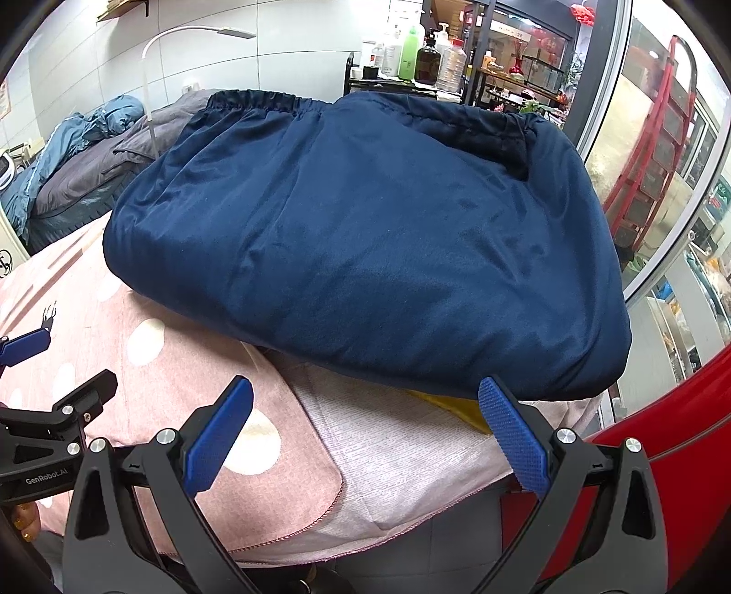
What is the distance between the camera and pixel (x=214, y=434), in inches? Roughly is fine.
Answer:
~3 inches
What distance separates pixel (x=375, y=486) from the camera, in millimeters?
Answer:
~202 millimeters
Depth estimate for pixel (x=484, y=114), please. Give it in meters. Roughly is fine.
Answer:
~0.20 meters
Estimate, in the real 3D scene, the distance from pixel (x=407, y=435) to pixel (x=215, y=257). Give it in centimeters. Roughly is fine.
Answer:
~21 centimeters
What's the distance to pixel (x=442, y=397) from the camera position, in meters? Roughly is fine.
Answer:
~0.21 meters
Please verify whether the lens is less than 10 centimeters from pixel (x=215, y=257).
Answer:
no
